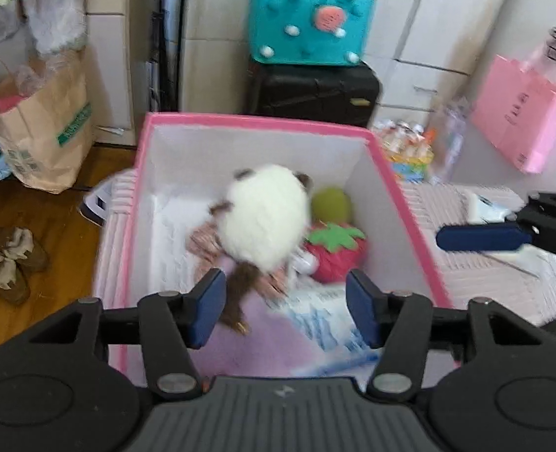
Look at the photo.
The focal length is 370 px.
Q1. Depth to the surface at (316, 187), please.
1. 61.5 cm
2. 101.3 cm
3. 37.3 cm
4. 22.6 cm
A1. 3

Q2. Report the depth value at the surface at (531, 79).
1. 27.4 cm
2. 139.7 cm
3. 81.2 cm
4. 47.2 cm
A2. 3

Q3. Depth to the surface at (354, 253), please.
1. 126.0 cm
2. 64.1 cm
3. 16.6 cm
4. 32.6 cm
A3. 4

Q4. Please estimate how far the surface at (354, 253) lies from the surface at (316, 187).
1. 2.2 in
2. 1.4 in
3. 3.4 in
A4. 3

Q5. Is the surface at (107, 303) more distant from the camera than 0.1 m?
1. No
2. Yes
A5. 2

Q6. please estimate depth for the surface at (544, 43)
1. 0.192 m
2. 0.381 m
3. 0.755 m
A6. 3

